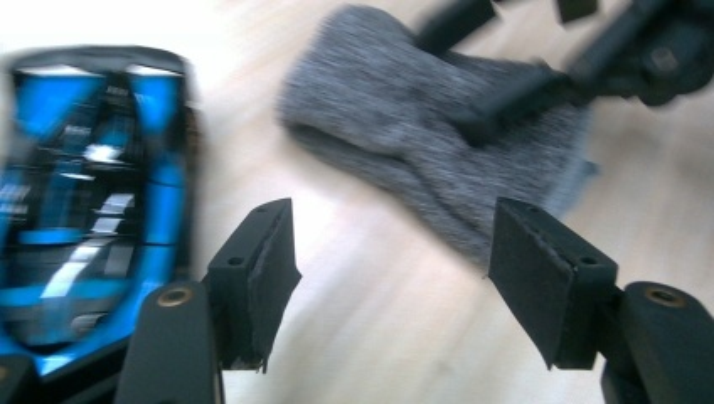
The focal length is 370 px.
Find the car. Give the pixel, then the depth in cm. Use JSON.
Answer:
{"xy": [90, 202], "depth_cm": 12.5}

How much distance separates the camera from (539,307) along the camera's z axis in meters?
0.074

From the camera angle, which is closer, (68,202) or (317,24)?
(68,202)

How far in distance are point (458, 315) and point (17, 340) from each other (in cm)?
15.0

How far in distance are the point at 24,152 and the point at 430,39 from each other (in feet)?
0.571

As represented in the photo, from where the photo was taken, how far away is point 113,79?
0.485 ft

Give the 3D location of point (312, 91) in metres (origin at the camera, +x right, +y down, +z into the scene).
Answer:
(-0.019, -0.047, 0.157)

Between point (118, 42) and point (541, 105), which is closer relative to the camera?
point (541, 105)

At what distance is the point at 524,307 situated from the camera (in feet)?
0.261

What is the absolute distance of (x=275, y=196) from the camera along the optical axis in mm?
169

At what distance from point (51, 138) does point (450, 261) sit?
16.6 cm

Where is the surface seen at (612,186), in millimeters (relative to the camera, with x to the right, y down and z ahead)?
(142, -9, 202)

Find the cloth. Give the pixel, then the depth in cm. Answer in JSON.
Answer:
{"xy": [421, 160], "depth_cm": 15.6}

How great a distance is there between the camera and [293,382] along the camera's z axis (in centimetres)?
13.3

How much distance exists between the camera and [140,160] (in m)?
0.136

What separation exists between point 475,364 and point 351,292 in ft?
0.188

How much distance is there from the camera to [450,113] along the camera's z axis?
0.548 ft

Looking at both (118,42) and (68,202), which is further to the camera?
(118,42)

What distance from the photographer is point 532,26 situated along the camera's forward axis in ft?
0.876
